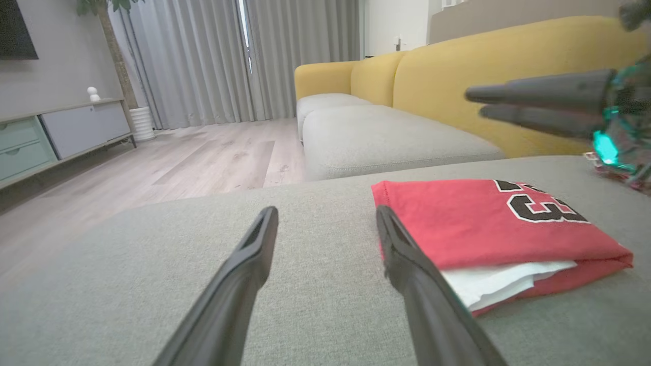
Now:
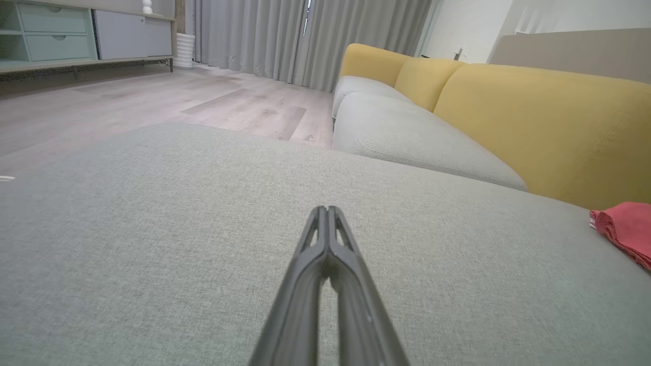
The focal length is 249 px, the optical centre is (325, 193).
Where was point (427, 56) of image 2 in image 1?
[371, 55]
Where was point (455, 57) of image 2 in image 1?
[397, 48]
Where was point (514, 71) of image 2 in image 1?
[452, 45]
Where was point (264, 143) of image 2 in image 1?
[218, 204]
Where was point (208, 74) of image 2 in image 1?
[172, 138]
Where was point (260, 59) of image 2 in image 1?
[218, 108]
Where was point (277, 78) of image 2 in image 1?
[240, 120]
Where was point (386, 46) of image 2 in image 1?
[331, 56]
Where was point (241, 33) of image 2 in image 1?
[192, 90]
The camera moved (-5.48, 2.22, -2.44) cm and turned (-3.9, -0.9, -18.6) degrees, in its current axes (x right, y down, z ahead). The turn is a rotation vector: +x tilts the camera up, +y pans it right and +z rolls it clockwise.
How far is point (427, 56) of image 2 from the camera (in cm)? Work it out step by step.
In image 1: (371, 55)
Lens distortion: small
Without the rotation = (371, 55) rotated by (3.9, 0.9, 18.6) degrees = (423, 55)
Parallax in x = 423 - 427 = -4 px, too small to triangulate
Depth by eye ≈ 276.0 cm
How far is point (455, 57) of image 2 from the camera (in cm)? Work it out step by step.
In image 1: (397, 48)
Lens distortion: small
Without the rotation = (397, 48) rotated by (3.9, 0.9, 18.6) degrees = (452, 57)
Parallax in x = 452 - 455 = -3 px, too small to triangulate
Depth by eye ≈ 207.5 cm
